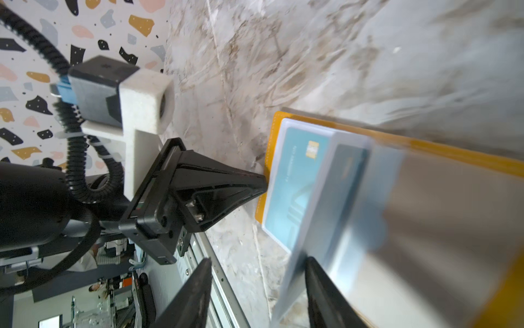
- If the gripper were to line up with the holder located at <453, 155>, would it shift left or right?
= right
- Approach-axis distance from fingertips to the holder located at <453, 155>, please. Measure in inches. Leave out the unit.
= 0.5
